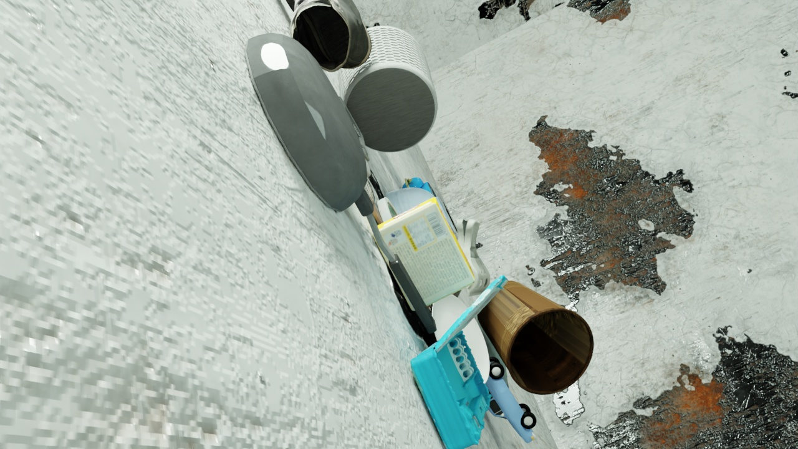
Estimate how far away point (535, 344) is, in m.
0.820
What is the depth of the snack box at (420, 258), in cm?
67.8
